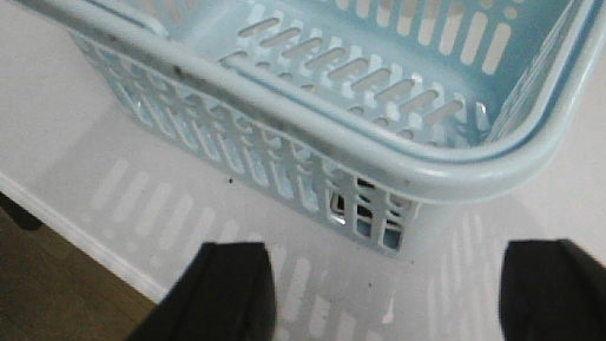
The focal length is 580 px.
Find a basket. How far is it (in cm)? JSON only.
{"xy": [370, 35], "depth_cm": 48.6}
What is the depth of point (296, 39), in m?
0.491
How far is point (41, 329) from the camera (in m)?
1.053
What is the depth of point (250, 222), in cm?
40.3
